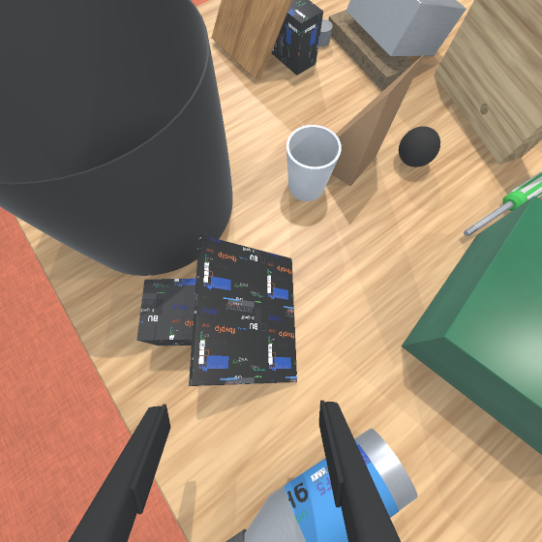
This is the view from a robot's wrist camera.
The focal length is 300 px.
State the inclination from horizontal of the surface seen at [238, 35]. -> 56°
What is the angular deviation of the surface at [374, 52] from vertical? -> 90°
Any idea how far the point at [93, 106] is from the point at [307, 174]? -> 20.5 cm
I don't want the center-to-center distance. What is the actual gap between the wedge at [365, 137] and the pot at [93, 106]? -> 8.8 cm
